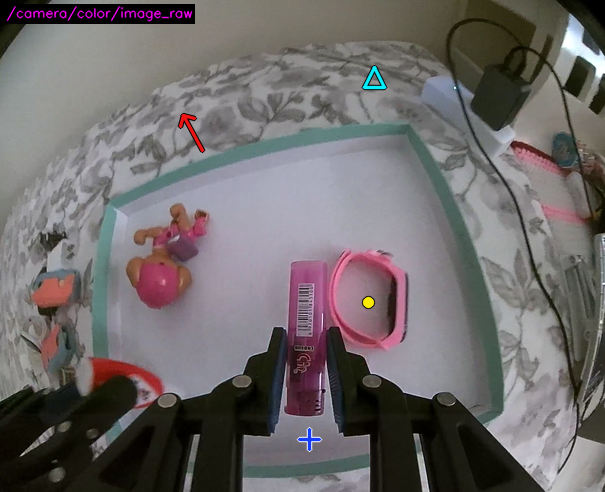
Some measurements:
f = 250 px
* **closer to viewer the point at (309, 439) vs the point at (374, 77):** The point at (309, 439)
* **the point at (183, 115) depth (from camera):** 26.8 cm
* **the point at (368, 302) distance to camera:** 15.5 cm
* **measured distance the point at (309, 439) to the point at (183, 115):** 37.2 cm
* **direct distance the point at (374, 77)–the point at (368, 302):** 27.9 cm
